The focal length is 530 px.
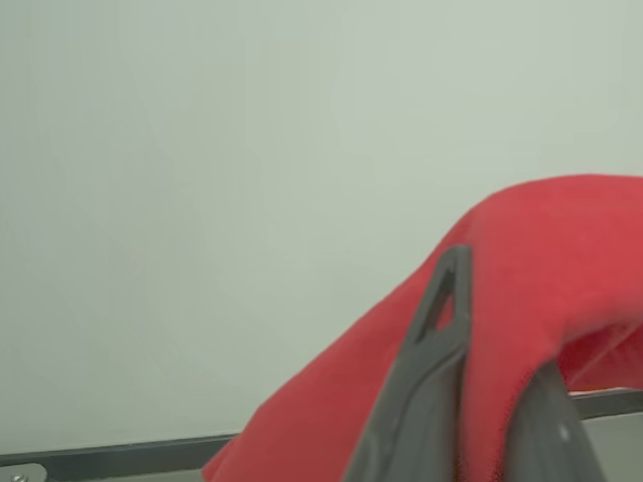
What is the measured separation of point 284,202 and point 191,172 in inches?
3.33

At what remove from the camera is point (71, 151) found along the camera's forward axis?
517 millimetres

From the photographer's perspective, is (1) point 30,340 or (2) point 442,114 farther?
(1) point 30,340

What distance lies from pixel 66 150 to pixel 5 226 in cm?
9.9

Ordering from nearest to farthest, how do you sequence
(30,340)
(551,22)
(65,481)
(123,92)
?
(551,22) → (123,92) → (30,340) → (65,481)

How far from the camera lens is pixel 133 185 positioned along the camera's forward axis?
0.532 meters

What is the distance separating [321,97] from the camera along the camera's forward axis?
0.483m

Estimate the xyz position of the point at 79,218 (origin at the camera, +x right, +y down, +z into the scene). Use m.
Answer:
(-0.214, -0.020, 0.550)

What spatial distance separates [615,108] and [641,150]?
0.061 m

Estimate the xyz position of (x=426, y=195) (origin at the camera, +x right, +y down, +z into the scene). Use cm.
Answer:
(10.5, -4.7, 52.6)

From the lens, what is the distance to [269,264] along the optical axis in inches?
22.51

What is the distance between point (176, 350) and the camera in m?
0.629

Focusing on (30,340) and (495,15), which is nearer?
(495,15)

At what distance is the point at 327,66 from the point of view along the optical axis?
1.538 ft

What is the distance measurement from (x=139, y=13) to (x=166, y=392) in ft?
1.339

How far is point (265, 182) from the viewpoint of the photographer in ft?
1.725

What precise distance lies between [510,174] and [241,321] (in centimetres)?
32.9

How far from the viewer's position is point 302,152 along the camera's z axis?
51.0 centimetres

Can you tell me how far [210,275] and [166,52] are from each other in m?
0.217

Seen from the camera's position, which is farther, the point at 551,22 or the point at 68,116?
the point at 68,116

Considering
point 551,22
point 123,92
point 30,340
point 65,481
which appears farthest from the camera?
point 65,481

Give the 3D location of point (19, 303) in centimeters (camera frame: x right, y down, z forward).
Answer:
(-28.6, 6.1, 59.8)

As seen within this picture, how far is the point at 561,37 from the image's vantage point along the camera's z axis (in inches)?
17.31
